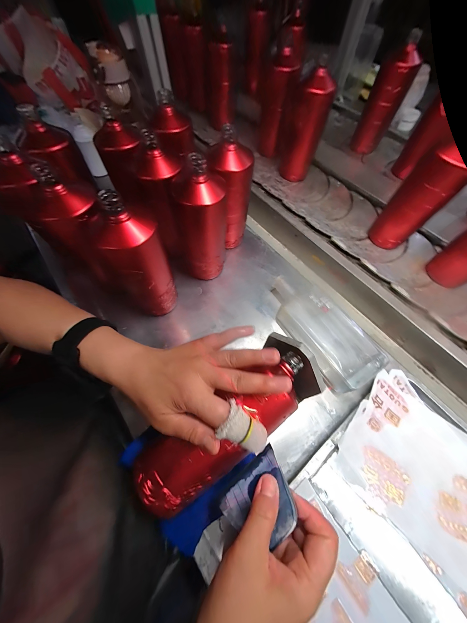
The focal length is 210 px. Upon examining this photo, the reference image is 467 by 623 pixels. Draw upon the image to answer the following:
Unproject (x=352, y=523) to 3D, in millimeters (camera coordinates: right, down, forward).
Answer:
(155, 276, 280)

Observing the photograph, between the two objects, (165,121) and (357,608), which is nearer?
(357,608)

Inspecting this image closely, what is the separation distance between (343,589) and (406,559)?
93mm

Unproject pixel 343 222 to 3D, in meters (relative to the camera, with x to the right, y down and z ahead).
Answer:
(0.259, -0.208, 0.503)

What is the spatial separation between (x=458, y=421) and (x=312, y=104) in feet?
2.058

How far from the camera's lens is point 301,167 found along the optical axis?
0.538 meters

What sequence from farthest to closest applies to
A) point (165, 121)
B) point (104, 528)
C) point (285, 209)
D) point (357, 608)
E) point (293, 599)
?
point (285, 209) > point (165, 121) > point (357, 608) > point (104, 528) > point (293, 599)

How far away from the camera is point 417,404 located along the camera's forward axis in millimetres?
345

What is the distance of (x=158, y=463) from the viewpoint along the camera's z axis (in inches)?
8.96

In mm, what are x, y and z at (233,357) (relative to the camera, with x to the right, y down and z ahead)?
(0, 46, 216)

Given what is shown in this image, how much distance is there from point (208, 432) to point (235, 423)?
30 millimetres

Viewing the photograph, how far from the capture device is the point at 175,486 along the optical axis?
212 mm

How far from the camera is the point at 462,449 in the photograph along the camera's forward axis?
315mm

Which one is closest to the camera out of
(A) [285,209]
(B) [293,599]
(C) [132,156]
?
(B) [293,599]

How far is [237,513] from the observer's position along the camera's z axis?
20.5cm

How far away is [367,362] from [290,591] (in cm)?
27.9

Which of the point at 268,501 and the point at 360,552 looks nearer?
the point at 268,501

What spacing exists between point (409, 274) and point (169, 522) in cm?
56.4

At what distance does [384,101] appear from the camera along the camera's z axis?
1.798 feet

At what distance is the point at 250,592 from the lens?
158 millimetres

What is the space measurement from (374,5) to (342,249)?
0.907 metres

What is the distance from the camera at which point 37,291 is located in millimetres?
272

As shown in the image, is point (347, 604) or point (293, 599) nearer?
point (293, 599)
